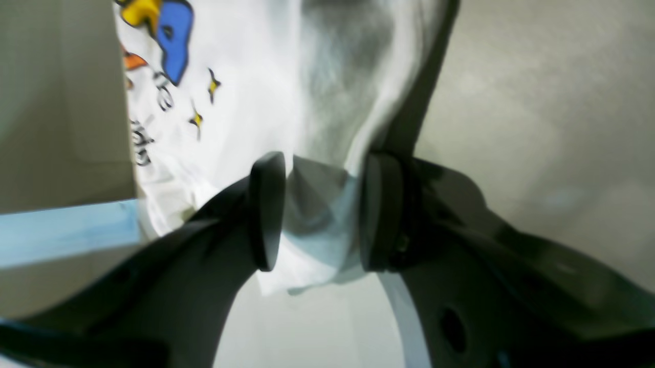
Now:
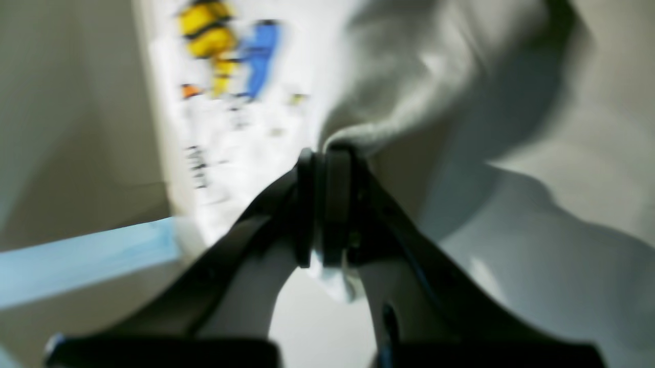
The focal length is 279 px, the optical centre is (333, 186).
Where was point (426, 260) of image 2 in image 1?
on the gripper
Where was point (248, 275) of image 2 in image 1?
on the gripper
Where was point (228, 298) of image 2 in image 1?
on the gripper
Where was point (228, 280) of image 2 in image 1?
on the gripper
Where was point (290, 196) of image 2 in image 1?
on the gripper
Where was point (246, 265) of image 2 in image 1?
on the gripper
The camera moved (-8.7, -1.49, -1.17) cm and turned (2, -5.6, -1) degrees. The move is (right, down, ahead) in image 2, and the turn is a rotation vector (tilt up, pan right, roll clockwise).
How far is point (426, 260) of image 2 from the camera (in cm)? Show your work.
Same point in image 1: it moves with the camera, so can't triangulate
Depth ≈ 6.7 cm
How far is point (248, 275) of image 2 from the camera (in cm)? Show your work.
Same point in image 1: it moves with the camera, so can't triangulate
Depth ≈ 6.8 cm
